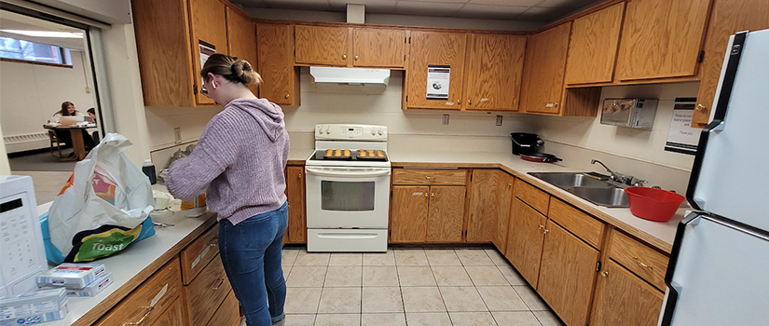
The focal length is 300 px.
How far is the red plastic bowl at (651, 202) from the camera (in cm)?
143.9
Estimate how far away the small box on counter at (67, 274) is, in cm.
84.5
